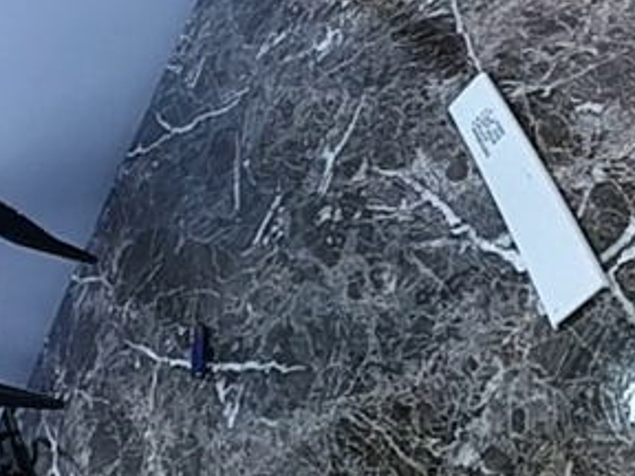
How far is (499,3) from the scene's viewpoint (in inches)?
15.67

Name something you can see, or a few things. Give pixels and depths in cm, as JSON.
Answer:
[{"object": "battery", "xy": [199, 349], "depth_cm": 51.8}, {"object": "wrists", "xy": [530, 197], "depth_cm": 32.5}]

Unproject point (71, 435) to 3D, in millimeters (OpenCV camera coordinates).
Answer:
(-228, 188, 671)

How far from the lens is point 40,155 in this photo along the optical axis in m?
0.877

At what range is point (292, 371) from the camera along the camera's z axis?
425 mm

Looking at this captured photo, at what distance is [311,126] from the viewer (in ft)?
1.719

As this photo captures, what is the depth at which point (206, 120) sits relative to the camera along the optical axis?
705mm

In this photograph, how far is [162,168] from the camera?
758mm

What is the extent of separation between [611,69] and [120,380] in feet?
1.549

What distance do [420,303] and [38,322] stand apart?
2.184 feet

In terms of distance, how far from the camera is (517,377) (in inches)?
11.62

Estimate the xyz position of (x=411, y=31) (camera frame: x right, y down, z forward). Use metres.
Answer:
(0.061, -0.129, 0.463)

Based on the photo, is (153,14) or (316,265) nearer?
(316,265)

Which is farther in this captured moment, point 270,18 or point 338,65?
point 270,18

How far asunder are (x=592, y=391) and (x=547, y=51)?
0.171 meters

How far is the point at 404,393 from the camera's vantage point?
344 mm

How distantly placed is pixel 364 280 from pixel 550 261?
12.4 centimetres

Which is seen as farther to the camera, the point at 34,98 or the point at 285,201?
the point at 34,98
